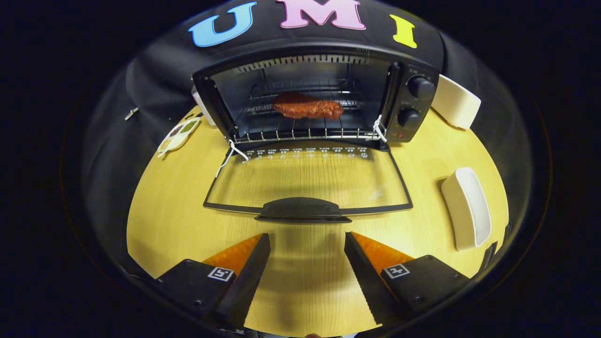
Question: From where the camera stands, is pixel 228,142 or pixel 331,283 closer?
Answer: pixel 331,283

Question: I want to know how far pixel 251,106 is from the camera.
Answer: around 10.7 inches

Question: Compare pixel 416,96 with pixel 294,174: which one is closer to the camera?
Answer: pixel 416,96

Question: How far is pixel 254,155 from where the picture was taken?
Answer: around 10.5 inches

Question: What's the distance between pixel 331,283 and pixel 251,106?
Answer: around 14.4 inches

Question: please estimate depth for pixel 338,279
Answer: around 5.5 inches

